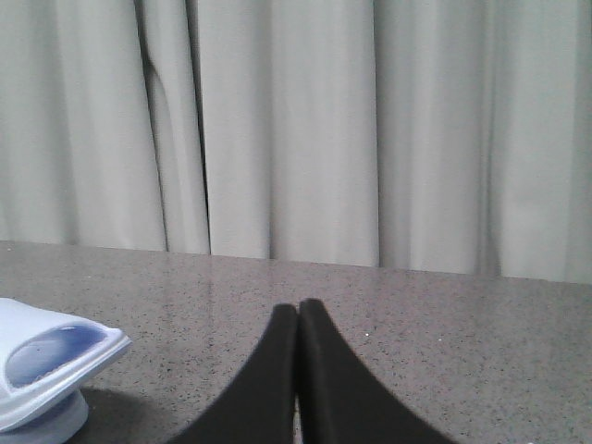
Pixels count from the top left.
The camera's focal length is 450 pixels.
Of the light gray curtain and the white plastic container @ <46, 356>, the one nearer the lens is the white plastic container.
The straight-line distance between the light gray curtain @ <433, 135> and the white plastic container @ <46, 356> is 20.0 inches.
